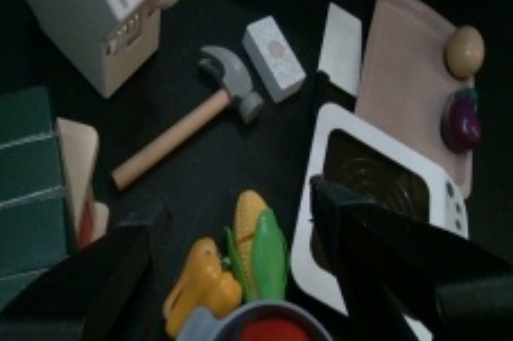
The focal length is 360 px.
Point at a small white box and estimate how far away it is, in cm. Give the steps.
Location: (265, 46)
Edges: (255, 68), (291, 48)
Size in the image = √((291 − 255)² + (68 − 48)²) = 41 px
True size ≈ 4.3 cm
Depth = focal length × true size / size in the image = 360 × 4.3 / 41 = 37.8 cm
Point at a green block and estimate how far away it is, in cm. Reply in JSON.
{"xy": [37, 235], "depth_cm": 14.6}
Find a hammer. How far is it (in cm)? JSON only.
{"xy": [224, 64], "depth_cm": 35.7}
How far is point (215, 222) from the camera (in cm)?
32.1
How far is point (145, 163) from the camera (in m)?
0.31
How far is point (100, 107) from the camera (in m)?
0.34
